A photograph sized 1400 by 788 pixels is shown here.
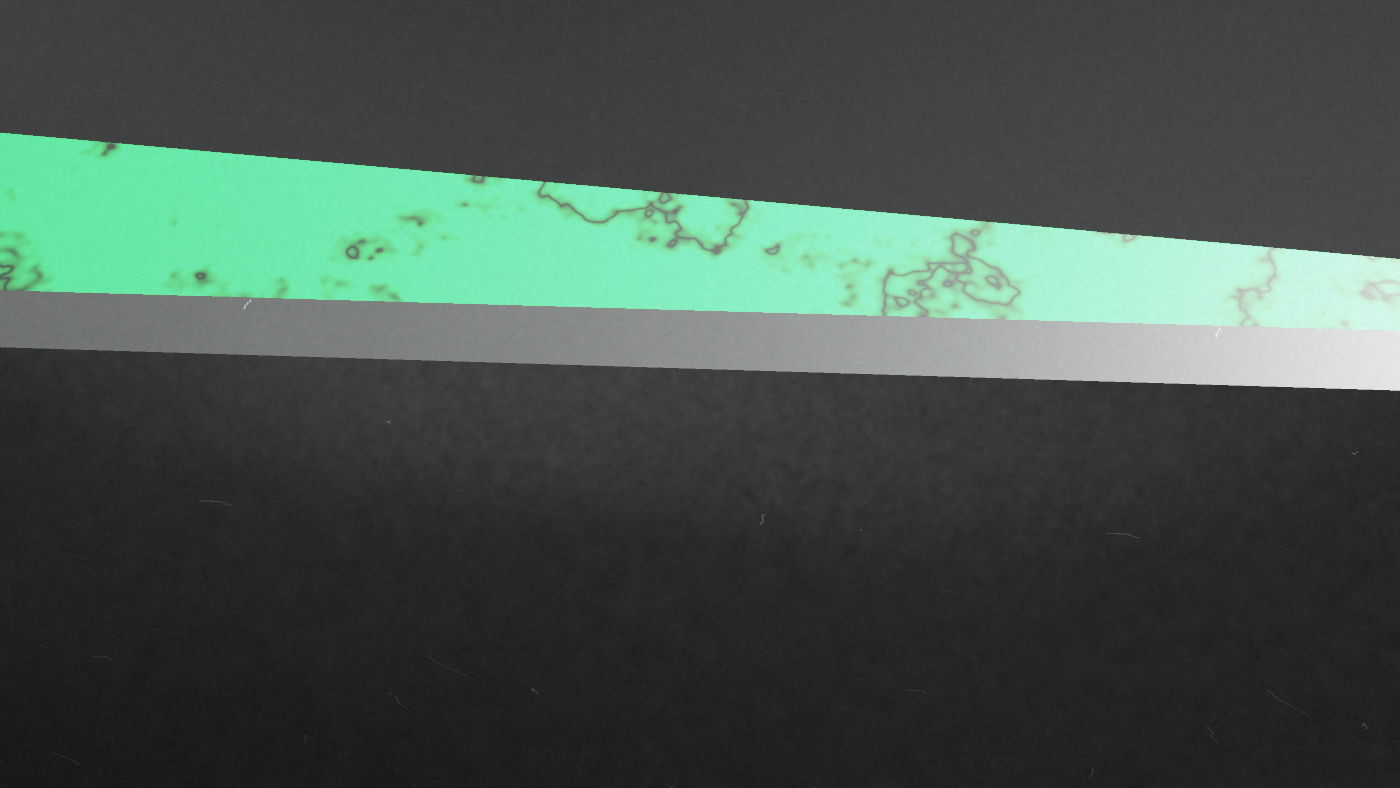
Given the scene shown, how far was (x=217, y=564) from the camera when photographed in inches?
9.65

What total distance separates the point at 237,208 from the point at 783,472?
20.4 centimetres

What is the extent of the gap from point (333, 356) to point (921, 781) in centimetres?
9.7

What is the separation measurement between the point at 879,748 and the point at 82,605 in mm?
95

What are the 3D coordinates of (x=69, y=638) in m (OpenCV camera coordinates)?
(-0.074, 0.029, 0.259)

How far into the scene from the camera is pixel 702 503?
23.0 cm

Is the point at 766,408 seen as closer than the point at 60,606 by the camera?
Yes

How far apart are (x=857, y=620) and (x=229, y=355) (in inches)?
2.96

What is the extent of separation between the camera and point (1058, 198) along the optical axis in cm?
149.6

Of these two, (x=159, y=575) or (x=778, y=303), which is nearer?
(x=159, y=575)

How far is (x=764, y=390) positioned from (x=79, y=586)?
0.285 feet

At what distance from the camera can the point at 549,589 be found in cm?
24.4

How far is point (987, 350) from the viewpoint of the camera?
0.703 ft

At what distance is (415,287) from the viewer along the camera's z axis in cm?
38.8

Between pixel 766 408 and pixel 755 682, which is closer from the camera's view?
pixel 766 408

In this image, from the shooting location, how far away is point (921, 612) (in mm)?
243

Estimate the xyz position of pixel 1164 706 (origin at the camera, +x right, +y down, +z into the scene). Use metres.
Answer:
(0.053, 0.036, 0.254)

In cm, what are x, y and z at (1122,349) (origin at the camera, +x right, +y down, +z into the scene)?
(4.1, -0.4, 21.4)

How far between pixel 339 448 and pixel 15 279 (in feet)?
0.613

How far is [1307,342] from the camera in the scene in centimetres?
21.4

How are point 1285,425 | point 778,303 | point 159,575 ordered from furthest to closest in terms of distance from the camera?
point 778,303
point 159,575
point 1285,425

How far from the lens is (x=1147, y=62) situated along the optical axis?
1.582 meters

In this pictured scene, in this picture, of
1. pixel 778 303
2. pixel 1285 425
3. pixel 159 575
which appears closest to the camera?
pixel 1285 425
